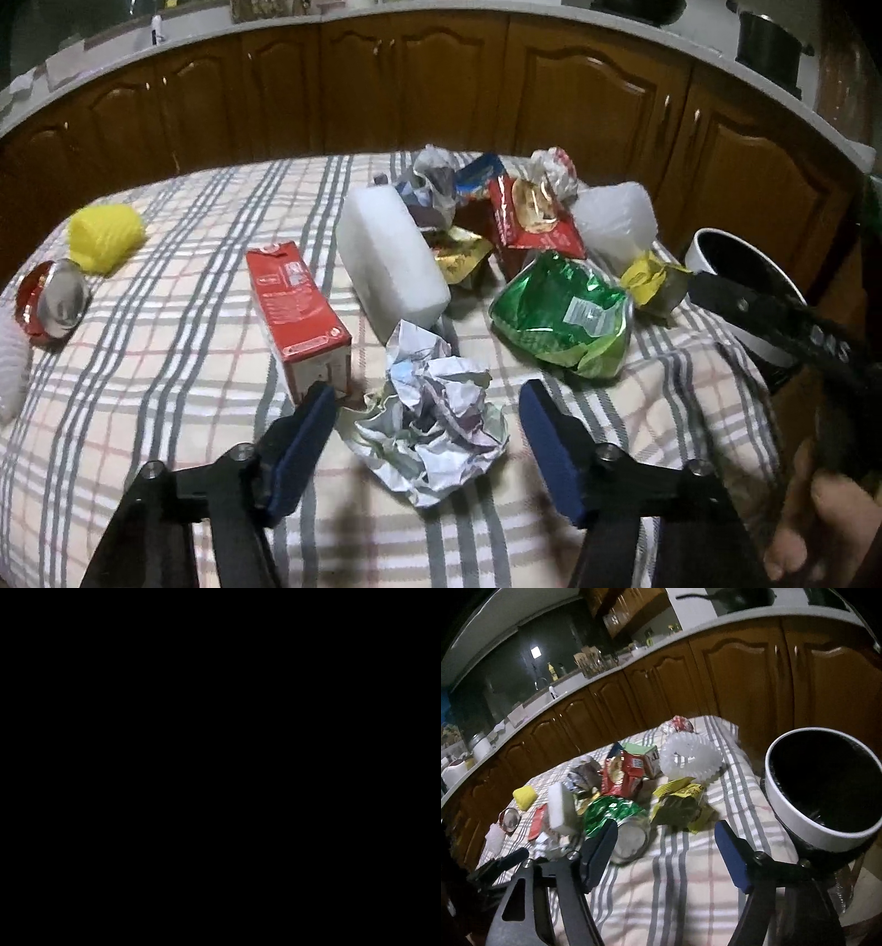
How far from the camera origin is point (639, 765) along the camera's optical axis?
0.236m

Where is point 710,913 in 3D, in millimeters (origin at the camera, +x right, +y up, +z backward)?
(39, -116, -104)

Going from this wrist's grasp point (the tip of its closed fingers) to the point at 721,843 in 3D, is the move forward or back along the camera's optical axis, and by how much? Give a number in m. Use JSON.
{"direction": "back", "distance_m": 0.030}

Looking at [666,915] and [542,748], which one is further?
[542,748]

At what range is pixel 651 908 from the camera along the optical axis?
0.402 ft

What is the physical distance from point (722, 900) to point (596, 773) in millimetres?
251

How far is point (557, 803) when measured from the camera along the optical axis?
217 millimetres

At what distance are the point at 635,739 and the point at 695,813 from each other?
319mm

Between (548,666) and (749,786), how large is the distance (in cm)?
226.2

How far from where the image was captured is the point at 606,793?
0.713 feet

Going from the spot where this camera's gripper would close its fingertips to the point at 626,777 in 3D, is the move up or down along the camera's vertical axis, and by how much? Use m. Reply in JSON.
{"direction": "up", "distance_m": 0.035}

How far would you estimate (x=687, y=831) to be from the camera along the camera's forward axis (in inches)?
6.89

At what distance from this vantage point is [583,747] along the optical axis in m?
1.403

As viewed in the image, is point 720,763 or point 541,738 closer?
point 720,763

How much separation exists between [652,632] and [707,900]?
2162 millimetres

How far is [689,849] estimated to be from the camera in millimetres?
151

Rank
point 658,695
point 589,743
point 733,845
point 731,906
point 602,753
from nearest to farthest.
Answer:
point 733,845 < point 731,906 < point 602,753 < point 658,695 < point 589,743

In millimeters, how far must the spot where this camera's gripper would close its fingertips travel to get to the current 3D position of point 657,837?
64

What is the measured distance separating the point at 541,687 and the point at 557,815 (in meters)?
1.983

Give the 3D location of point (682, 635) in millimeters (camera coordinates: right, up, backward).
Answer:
(87, 666, -588)

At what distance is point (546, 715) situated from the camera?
1.123 metres

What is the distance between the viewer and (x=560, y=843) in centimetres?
22.8

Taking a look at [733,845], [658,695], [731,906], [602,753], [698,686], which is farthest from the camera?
[658,695]

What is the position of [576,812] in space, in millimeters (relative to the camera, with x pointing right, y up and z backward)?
(-135, -53, -230)

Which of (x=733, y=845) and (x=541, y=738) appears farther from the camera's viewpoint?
(x=541, y=738)

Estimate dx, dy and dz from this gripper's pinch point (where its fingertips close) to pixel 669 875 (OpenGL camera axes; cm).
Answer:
(0.4, -5.8, -1.4)
